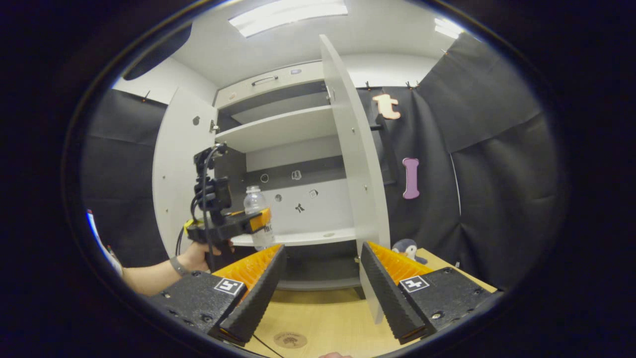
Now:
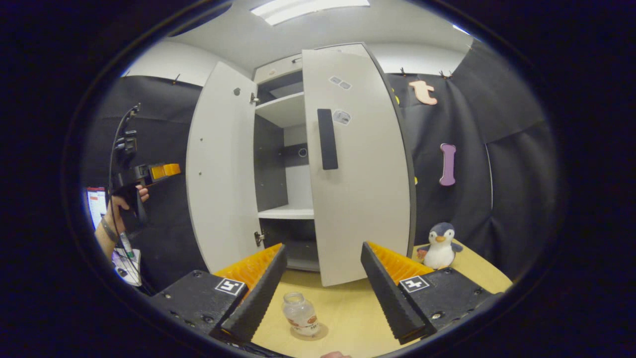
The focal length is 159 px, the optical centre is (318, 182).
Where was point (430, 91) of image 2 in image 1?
[394, 105]
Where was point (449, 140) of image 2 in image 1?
[412, 154]
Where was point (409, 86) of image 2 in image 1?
[372, 101]
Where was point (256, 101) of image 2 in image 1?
[216, 129]
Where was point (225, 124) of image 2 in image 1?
[186, 157]
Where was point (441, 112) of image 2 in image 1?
[405, 126]
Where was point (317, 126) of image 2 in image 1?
moved
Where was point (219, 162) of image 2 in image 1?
[183, 197]
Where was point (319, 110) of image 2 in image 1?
moved
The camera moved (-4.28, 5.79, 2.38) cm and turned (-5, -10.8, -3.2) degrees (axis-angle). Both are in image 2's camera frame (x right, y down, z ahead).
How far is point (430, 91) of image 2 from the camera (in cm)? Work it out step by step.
Same point in image 1: (394, 105)
Lens distortion: too large to triangulate
Depth ~ 72.5 cm
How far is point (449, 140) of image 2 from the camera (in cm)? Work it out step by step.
Same point in image 1: (412, 154)
Lens distortion: too large to triangulate
Depth ~ 69.9 cm
